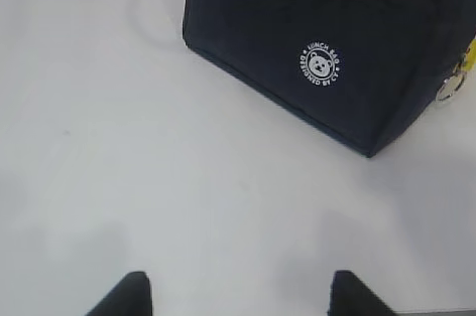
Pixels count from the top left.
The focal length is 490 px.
the small white logo at pixel [318, 60] - width: 3.1 cm
